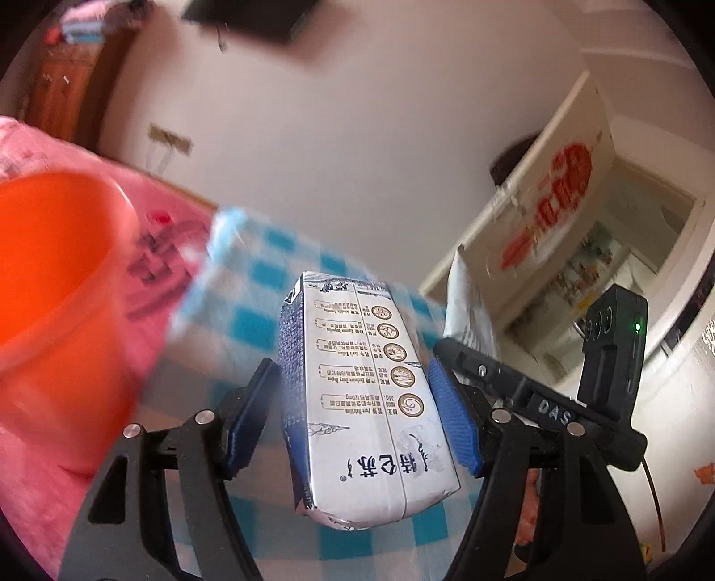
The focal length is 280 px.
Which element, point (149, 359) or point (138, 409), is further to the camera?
point (149, 359)

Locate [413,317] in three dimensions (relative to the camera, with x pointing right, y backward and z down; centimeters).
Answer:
(12.5, -55.9, 5.2)

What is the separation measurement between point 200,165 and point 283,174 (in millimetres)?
514

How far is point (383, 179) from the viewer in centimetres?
140.9

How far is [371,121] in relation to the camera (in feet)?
3.988

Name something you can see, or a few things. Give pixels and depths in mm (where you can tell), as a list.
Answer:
- blue-checked table (250, 313): 322 mm
- orange bin (49, 277)

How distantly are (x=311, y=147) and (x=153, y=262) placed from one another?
3.752 feet

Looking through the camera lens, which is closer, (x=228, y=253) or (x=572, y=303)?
(x=228, y=253)

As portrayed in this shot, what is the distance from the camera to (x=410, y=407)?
0.330 feet

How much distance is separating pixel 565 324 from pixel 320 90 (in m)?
3.828

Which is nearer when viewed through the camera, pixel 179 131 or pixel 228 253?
pixel 228 253

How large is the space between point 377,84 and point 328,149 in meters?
0.440

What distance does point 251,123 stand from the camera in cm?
117.8

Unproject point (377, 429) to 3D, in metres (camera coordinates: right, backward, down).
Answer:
(0.009, -0.092, 0.050)

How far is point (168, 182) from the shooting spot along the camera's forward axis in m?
1.305

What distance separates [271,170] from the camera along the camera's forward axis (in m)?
1.347

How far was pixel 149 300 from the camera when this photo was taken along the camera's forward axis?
13.60 inches

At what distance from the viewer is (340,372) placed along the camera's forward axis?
0.352 feet
